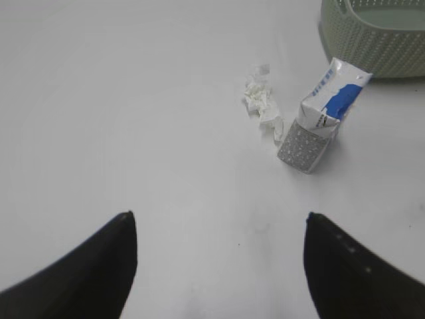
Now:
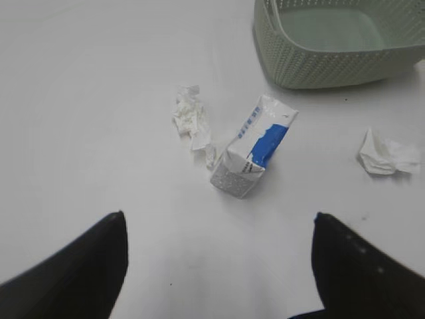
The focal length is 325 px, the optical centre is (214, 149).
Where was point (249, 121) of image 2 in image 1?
[322, 82]
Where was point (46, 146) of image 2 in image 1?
[132, 117]
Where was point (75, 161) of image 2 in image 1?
[155, 131]
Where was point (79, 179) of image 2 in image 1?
[158, 146]
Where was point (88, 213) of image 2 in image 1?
[165, 175]
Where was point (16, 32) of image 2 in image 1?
[112, 28]
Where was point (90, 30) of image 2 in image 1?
[172, 28]
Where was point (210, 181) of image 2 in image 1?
[278, 155]
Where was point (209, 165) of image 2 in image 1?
[277, 139]
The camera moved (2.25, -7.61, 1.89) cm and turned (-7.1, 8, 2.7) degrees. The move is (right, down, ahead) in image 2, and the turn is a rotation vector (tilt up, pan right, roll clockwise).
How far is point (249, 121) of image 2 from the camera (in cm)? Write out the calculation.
Match in image 1: (322, 82)
Lens distortion: small
Without the rotation = (322, 82) rotated by (7.1, -8, -2.7) degrees = (272, 38)
Shift in y = 38 - 121 = -83 px
Pixels from centre = 38 - 149 = -111 px
Depth = (focal length * move down - pixels from centre * move ahead) / shift = (325 * (-7.61) - (-111) * 1.89) / (-83) = (-2473.25 - (-209.79)) / (-83) = -2263.46 / (-83) = 27.3 cm
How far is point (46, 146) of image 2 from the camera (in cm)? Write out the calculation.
Match in image 1: (132, 117)
Lens distortion: small
Without the rotation = (132, 117) rotated by (7.1, -8, -2.7) degrees = (77, 78)
Shift in y = 78 - 146 = -68 px
Pixels from centre = 78 - 149 = -71 px
Depth = (focal length * move down - pixels from centre * move ahead) / shift = (325 * (-7.61) - (-71) * 1.89) / (-68) = (-2473.25 - (-134.19)) / (-68) = -2339.06 / (-68) = 34.4 cm
